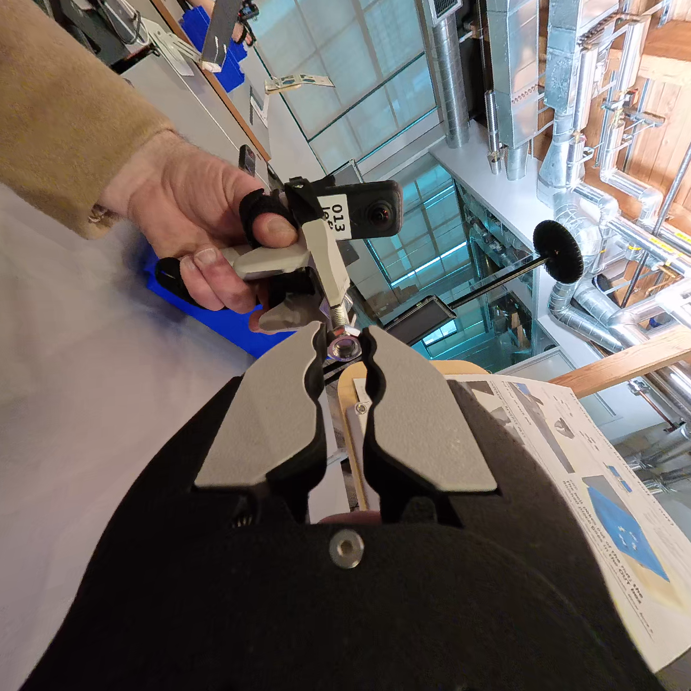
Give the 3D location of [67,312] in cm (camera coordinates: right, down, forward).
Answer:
(-25.0, -3.0, 26.1)

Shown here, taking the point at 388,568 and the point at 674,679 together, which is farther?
the point at 674,679

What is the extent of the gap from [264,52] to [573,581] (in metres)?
5.404

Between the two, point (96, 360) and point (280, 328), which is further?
point (96, 360)

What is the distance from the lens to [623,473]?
1.336 feet

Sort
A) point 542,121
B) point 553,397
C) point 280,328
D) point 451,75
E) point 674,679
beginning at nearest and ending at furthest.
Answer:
1. point 280,328
2. point 674,679
3. point 553,397
4. point 542,121
5. point 451,75

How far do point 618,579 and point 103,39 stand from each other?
1346mm

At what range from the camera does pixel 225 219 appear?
0.203m

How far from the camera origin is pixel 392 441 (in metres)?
0.074

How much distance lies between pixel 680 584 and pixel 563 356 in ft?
13.643

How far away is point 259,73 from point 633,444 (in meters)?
6.420

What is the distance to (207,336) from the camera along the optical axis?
1.357 feet

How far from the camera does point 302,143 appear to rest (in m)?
4.467

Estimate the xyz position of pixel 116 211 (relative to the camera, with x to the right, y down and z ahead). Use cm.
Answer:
(-16.3, -9.5, 20.6)

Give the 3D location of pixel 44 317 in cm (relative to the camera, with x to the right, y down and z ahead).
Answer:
(-25.2, -2.3, 24.3)

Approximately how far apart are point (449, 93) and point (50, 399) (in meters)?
5.290

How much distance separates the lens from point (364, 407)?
0.968ft

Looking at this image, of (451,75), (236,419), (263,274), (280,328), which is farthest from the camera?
(451,75)

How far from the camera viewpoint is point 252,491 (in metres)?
0.063

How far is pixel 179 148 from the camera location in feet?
0.636

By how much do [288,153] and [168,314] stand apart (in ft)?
16.865

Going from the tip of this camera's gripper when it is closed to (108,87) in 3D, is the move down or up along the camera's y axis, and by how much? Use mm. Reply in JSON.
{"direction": "up", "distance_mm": 150}

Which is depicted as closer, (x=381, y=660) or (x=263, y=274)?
(x=381, y=660)

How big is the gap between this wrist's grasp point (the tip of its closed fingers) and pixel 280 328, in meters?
0.069

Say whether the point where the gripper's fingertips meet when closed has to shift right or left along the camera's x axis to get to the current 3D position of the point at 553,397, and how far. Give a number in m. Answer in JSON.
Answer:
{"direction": "right", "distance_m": 0.327}

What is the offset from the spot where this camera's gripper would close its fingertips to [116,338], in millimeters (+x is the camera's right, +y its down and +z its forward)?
(-230, 1, 146)

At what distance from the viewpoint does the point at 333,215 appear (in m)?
0.259
